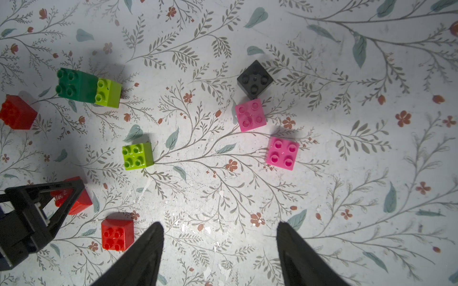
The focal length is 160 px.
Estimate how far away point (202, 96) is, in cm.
22.1
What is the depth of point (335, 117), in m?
0.20
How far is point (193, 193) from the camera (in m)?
0.23
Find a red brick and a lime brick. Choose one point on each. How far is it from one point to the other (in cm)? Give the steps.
Red brick: pixel (117, 233), depth ≈ 22.2 cm
Lime brick: pixel (137, 156), depth ≈ 21.7 cm
Offset in the image plane ≈ 10.5 cm
Depth offset = 22.2 − 21.7 = 0.5 cm
Total distance = √(offset in the image plane² + depth offset²) = √(10.5² + 0.5²) = 10.5 cm
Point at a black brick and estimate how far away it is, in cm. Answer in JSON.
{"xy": [255, 79], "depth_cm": 19.1}
